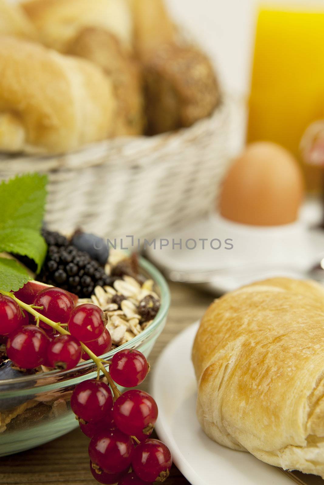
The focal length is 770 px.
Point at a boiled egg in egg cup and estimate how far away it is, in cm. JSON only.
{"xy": [263, 209], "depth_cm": 36.3}
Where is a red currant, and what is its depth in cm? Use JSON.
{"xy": [135, 413], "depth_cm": 21.1}
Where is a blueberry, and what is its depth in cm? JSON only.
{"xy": [92, 246], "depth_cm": 26.9}
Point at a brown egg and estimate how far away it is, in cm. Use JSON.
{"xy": [263, 187], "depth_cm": 36.2}
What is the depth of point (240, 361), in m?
0.231
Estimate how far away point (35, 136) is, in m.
0.320
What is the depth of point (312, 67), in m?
0.442
